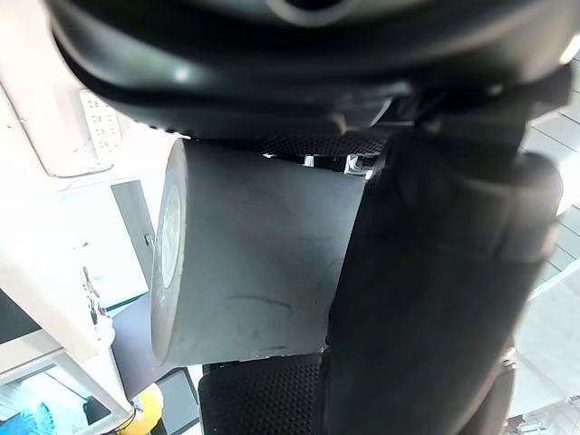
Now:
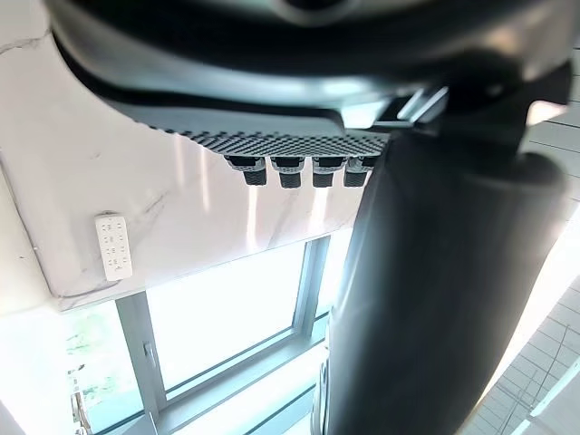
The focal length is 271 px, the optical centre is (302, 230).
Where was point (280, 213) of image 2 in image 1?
hidden
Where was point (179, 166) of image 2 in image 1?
hidden
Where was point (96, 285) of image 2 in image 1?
[90, 168]
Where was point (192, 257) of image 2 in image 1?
hidden
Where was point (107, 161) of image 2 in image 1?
hidden
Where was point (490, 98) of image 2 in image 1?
on the gripper
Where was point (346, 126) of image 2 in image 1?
on the gripper
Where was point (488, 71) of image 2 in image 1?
on the gripper
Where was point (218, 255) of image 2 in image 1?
hidden
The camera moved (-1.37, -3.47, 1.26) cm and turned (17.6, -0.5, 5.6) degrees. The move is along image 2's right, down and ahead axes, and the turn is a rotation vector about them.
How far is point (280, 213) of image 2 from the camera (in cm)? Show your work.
Same point in image 1: hidden, so can't triangulate
Depth by eye ~ 119.9 cm
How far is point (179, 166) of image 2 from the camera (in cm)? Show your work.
Same point in image 1: hidden, so can't triangulate
Depth by eye ~ 82.9 cm
